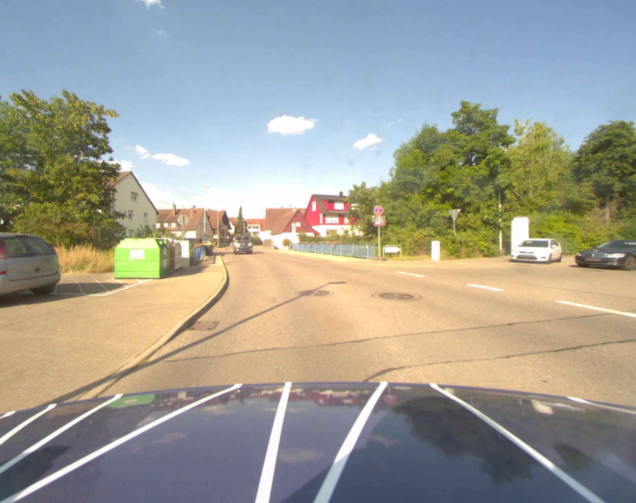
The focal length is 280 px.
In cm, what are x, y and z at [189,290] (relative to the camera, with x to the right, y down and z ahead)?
(-404, 120, 838)

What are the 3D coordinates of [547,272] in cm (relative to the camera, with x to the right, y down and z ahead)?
(1052, 95, 1448)

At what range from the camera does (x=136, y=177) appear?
1453 inches

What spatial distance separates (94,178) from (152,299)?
58.0 ft

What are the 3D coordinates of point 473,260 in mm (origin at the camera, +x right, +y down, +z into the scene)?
(10094, 556, 20046)

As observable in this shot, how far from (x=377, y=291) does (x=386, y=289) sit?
20.6 inches

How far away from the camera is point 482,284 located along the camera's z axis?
10215mm

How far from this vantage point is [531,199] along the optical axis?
1290 inches

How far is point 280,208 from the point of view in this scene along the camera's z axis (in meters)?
72.9

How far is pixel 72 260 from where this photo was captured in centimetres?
1142

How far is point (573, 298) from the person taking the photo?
7.83m

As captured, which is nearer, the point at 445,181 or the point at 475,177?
the point at 445,181

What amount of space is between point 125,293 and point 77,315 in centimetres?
232

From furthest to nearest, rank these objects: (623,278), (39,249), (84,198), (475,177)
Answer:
(475,177) > (84,198) > (623,278) > (39,249)

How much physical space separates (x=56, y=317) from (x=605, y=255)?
2178 cm

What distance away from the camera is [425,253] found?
18.9 metres

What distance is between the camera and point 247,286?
32.3 feet

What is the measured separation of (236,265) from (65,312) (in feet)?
37.2

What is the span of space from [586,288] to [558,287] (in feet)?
2.22

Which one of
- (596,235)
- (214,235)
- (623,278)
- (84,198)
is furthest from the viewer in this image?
(214,235)

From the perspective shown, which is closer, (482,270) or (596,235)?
(482,270)

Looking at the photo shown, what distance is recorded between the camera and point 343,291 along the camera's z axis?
9.04 meters
